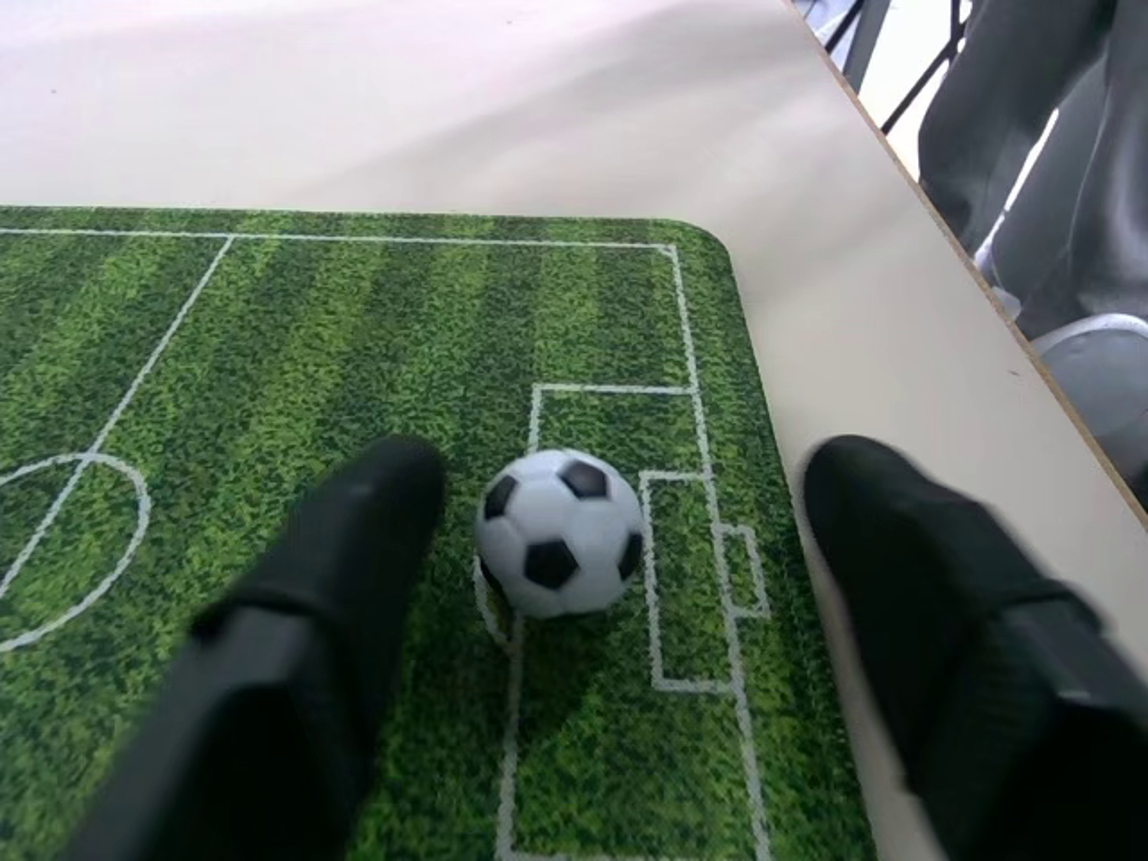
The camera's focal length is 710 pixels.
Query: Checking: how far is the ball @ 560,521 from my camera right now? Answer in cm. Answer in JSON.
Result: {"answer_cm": 8.9}
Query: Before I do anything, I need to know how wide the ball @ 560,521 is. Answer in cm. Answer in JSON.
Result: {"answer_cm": 2.2}
